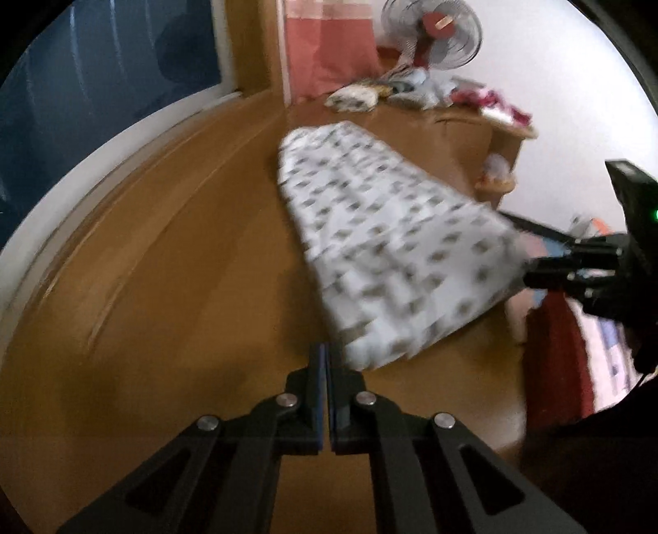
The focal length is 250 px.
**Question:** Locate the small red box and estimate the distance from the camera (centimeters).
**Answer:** Can't see any small red box

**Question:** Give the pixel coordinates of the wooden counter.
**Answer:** (x=185, y=246)

